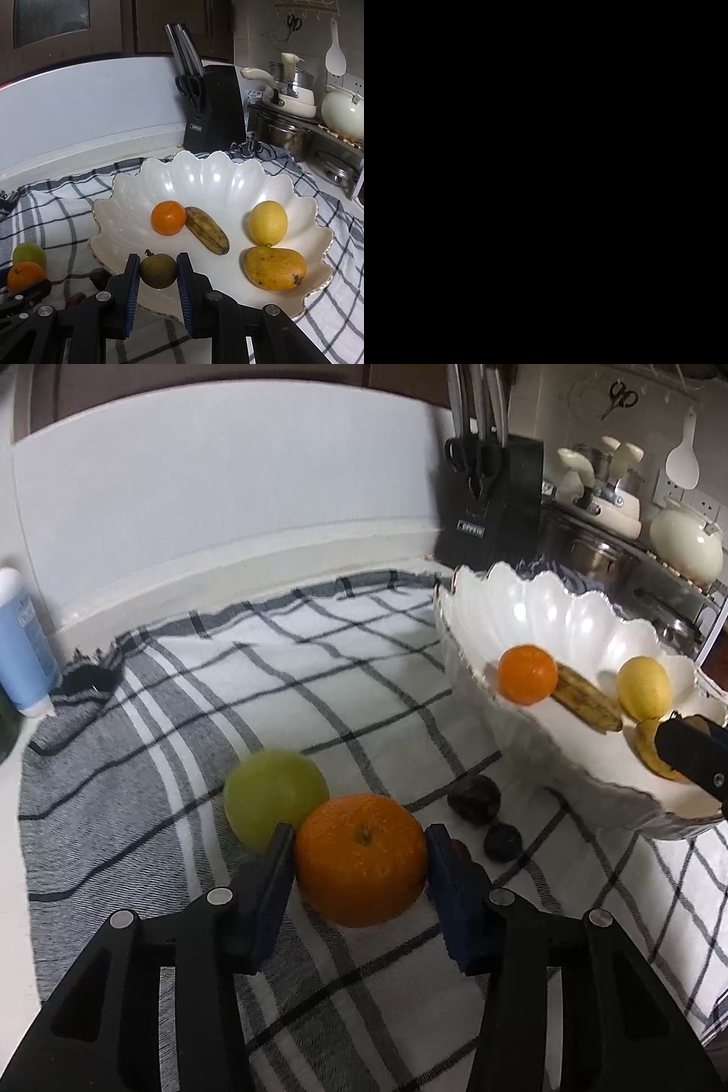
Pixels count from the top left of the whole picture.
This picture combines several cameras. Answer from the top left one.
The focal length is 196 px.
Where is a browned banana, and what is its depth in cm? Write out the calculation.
Pixel: (207, 230)
Opposite edges: (197, 238), (215, 222)
Size in the image = √((215 - 197)² + (238 - 222)²) = 24 px
True size ≈ 3.0 cm
Depth = focal length · true size / size in the image = 196 · 3.0 / 24 = 24.5 cm
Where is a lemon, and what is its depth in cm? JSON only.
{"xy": [268, 223], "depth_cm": 20.5}
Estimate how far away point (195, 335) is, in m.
0.064
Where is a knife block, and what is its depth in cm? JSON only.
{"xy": [213, 110], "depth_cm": 38.4}
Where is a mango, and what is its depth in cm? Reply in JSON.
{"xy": [274, 268], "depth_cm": 16.4}
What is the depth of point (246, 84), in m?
0.452
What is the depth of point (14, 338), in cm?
4.4
